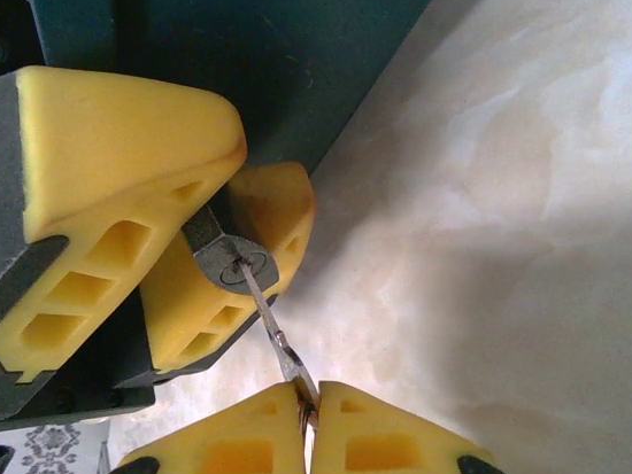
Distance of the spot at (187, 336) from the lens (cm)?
11.0 cm.
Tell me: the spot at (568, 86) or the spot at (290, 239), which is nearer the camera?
The spot at (568, 86).
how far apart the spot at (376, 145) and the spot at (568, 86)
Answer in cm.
6.1 cm.
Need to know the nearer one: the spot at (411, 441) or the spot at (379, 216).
The spot at (411, 441).
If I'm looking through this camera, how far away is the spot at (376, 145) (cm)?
13.9 cm.
